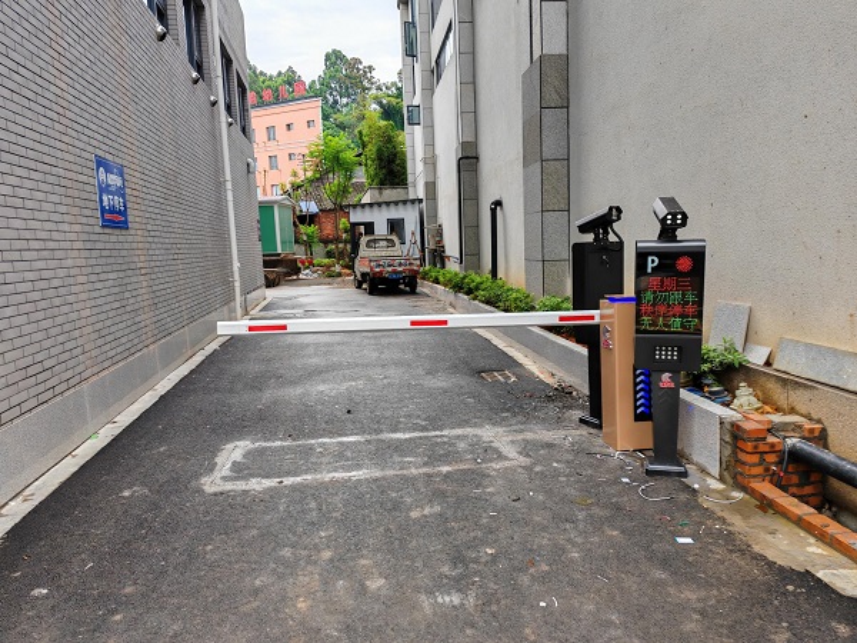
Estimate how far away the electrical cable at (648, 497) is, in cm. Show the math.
Edges: (637, 490), (673, 498)
True span ≈ 21.2 cm
Span in pixels = √((673 - 637)² + (498 - 490)²) = 37 px
Focal length ≈ 670 px
Distance = focal length · true span / span in pixels = 670 · 21.2 / 37 = 383.9 cm
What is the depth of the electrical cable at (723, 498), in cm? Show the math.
Edges: (697, 491), (744, 496)
True span ≈ 26.7 cm
Span in pixels = √((744 - 697)² + (496 - 491)²) = 47 px
Distance = focal length · true span / span in pixels = 670 · 26.7 / 47 = 380.6 cm
